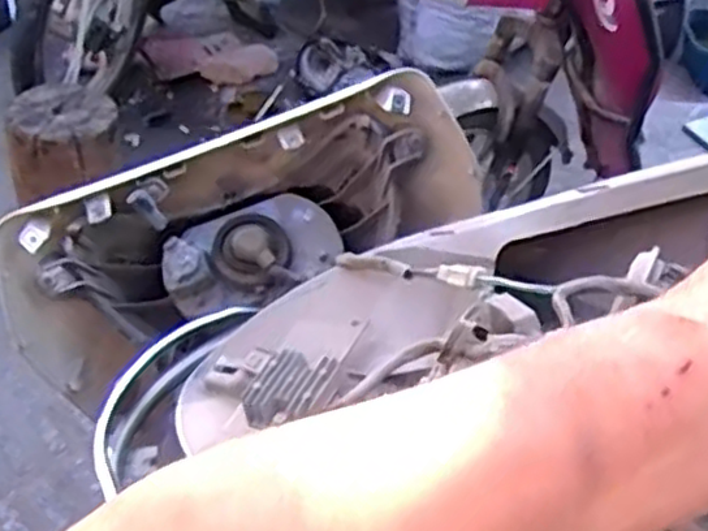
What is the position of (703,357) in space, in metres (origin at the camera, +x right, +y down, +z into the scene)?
(0.105, 0.028, 0.256)

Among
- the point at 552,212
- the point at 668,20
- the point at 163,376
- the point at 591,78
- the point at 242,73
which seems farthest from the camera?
the point at 242,73

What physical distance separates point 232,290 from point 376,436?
0.565 metres

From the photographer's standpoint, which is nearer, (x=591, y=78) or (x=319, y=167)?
(x=319, y=167)

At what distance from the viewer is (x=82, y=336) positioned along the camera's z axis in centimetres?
81.0

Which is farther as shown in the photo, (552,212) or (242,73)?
(242,73)

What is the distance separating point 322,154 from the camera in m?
0.836

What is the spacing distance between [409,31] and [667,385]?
211.2cm

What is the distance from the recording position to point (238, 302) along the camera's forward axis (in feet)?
2.732

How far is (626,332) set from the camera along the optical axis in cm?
26.8

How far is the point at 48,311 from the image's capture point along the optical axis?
749 millimetres

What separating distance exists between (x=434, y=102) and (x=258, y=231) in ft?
0.699

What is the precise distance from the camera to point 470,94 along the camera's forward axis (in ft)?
4.523

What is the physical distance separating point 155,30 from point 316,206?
1.778m

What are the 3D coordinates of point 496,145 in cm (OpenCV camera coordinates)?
(23.5, -19.9, 139.6)

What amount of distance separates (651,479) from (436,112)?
0.524 meters

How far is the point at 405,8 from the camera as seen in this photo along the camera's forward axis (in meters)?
2.290

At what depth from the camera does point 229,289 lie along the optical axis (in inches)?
32.79

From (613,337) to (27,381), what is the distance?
137.1 cm

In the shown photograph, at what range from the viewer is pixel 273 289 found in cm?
81.4

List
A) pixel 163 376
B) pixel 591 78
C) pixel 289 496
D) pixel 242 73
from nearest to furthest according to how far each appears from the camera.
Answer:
pixel 289 496 < pixel 163 376 < pixel 591 78 < pixel 242 73

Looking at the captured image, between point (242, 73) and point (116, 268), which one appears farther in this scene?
point (242, 73)

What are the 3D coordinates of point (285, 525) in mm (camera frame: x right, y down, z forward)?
(-22, 83, 266)
